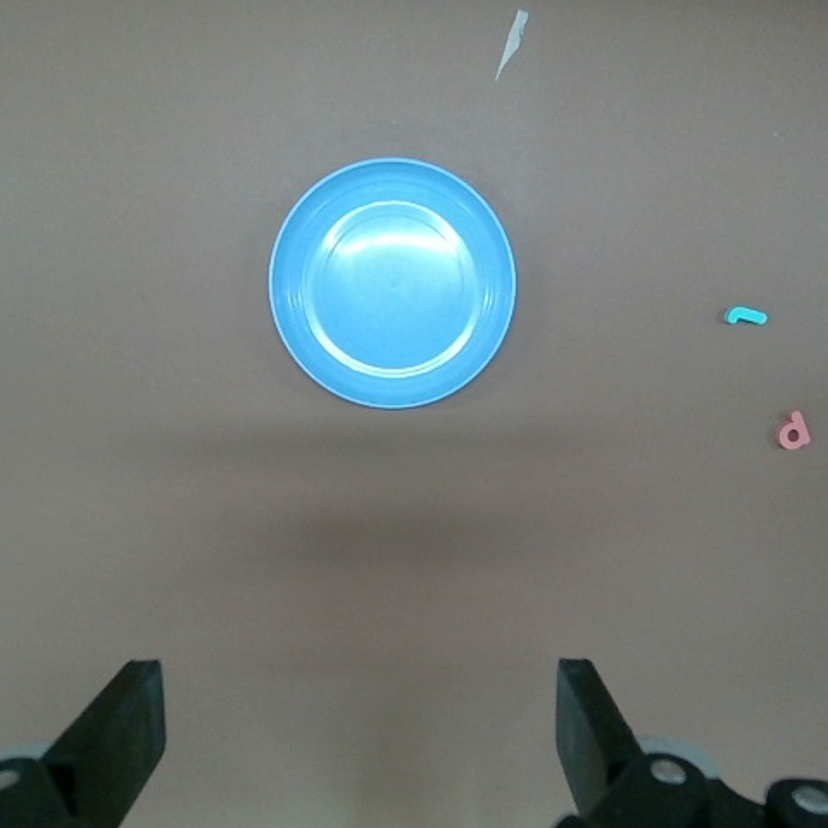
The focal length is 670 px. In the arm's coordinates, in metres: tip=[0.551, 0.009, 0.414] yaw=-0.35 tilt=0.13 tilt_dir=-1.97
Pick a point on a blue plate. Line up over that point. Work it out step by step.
Blue plate: at (392, 280)
Where the gripper would land: (394, 390)
Gap right in the picture ≈ 0.000 m
Gap up in the picture ≈ 0.090 m
Picture right, in the arm's axes = (cos(yaw), sin(yaw)) = (cos(-0.35), sin(-0.35)) = (0.939, -0.343)
Picture up, in the arm's axes = (-sin(yaw), cos(yaw)) = (0.343, 0.939)
Move = gap right × picture right + gap up × picture up = 0.000 × (0.939, -0.343) + 0.090 × (0.343, 0.939) = (0.031, 0.085) m
Goal = tip + move = (0.551, 0.009) + (0.031, 0.085) = (0.582, 0.094) m
Length of the move = √(0.031² + 0.085²) = 0.090 m
Lined up to begin with (within 0.02 m)? 0.090 ≥ 0.02, so no
